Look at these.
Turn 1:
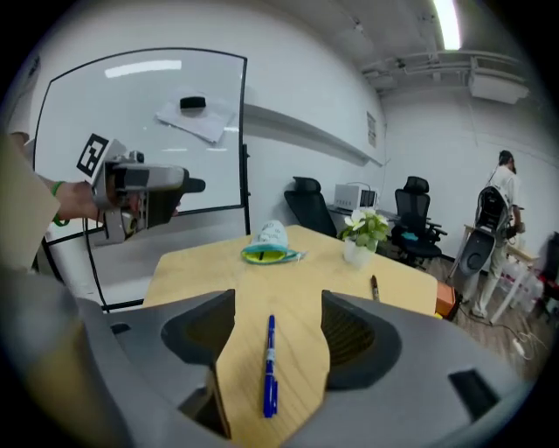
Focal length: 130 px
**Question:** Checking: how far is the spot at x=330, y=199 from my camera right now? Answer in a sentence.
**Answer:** The image puts the spot at x=330, y=199 at a depth of 1.5 metres.

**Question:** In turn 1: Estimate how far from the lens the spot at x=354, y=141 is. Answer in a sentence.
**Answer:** The spot at x=354, y=141 has a depth from the camera of 1.3 metres.

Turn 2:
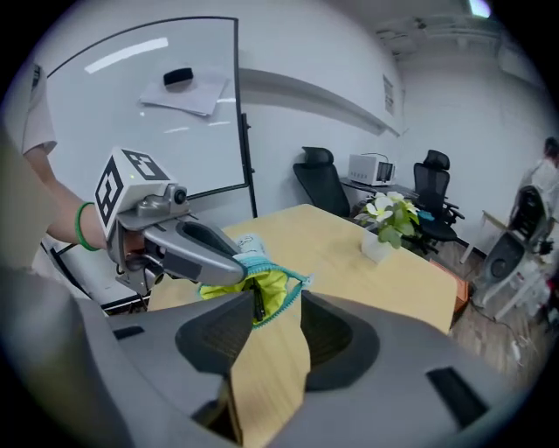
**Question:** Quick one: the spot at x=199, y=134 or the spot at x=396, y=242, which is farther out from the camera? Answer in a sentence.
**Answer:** In terms of distance to the camera, between the spot at x=396, y=242 and the spot at x=199, y=134 the larger belongs to the spot at x=199, y=134.

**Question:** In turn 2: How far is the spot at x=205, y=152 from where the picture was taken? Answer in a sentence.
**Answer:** From where the picture was taken, the spot at x=205, y=152 is about 0.4 metres away.

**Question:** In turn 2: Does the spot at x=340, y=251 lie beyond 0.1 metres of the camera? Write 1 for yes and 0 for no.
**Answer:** 1

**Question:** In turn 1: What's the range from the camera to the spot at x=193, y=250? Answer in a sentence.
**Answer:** The distance from the camera to the spot at x=193, y=250 is 0.4 metres.

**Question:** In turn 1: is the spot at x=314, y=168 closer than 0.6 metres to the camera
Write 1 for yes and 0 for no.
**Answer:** 0

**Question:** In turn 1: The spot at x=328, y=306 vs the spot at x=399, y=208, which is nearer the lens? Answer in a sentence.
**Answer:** Comparing the spot at x=328, y=306 with the spot at x=399, y=208, the nearer to the camera is the spot at x=328, y=306.

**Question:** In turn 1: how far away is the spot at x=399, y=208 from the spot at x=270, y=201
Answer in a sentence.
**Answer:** The estimated distance from the spot at x=399, y=208 to the spot at x=270, y=201 is 1.6 metres.

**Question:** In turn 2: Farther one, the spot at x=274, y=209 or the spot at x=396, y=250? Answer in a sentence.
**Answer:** Of the spot at x=274, y=209 and the spot at x=396, y=250, the one with the larger depth is the spot at x=274, y=209.

